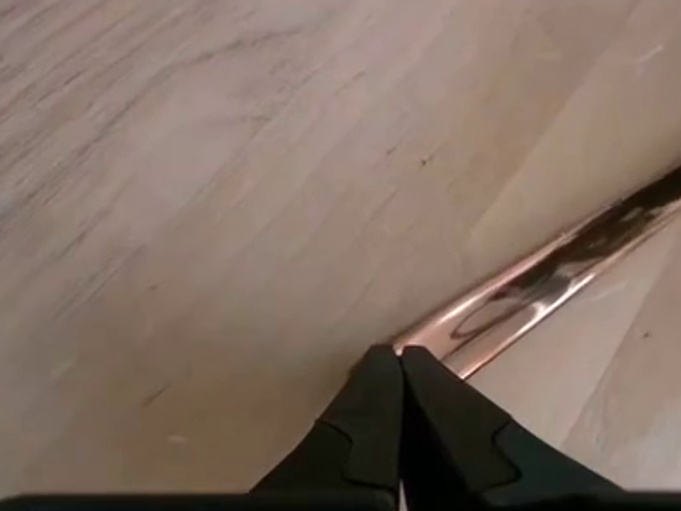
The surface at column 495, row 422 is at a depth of seven centimetres.
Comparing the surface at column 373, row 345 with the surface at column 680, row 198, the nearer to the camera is the surface at column 373, row 345.
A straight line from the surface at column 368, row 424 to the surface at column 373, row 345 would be three centimetres long.
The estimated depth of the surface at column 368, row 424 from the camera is seven centimetres.
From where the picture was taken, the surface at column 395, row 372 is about nine centimetres away.
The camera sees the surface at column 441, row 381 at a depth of nine centimetres.
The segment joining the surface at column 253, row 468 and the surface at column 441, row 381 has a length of four centimetres.
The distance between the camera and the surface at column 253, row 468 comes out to ten centimetres.
